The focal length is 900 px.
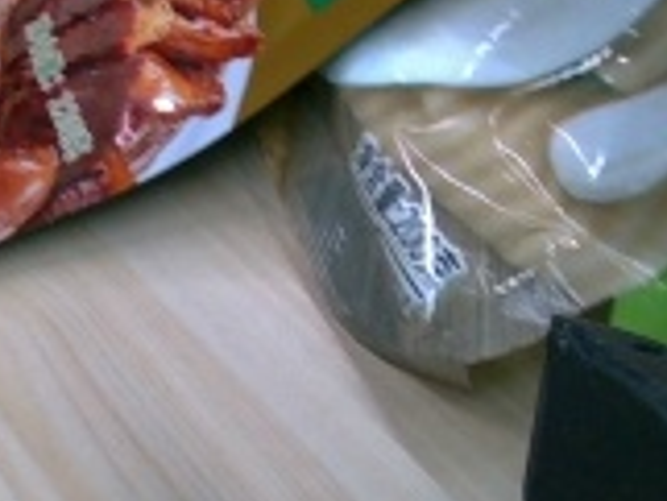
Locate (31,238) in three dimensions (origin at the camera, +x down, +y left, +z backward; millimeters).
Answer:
(-3, 67, -194)

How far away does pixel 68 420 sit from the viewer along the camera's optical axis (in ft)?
0.547

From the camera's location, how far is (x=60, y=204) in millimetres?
185

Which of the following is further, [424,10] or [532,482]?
[424,10]

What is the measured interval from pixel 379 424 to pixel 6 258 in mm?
88

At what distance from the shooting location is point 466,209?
0.161m

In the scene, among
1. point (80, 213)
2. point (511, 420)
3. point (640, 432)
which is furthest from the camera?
point (80, 213)

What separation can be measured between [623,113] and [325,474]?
7.8 cm

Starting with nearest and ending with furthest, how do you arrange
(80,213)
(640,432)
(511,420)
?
(640,432), (511,420), (80,213)

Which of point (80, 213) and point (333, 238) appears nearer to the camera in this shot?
point (333, 238)

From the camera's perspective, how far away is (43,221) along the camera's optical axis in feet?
0.606

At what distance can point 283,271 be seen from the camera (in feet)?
0.614

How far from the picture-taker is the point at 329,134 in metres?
0.179

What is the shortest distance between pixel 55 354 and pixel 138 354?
0.017 meters

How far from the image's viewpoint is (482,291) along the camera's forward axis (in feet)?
0.506

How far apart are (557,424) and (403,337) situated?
6.3 cm

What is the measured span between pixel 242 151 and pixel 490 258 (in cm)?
7.3

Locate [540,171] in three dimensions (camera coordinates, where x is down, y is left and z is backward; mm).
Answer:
(-13, -34, -161)

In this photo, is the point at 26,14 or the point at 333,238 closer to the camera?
the point at 333,238

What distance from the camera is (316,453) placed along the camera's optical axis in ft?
0.534

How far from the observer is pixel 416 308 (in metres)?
0.157

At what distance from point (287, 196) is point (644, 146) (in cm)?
7.0

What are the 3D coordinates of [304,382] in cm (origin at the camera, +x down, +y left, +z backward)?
(2.5, 0.6, -17.2)
